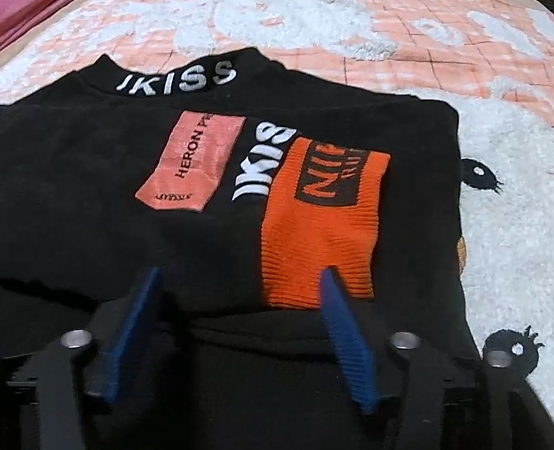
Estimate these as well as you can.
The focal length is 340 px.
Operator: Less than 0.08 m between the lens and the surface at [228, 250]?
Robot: Nope.
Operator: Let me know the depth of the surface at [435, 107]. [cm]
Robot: 18.5 cm.
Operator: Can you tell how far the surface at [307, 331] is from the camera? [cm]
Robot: 12.5 cm.
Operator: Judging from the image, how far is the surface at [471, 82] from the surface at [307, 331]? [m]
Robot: 0.252 m.
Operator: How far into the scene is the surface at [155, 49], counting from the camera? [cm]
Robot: 29.2 cm.
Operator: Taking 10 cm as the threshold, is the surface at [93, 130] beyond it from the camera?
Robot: Yep.
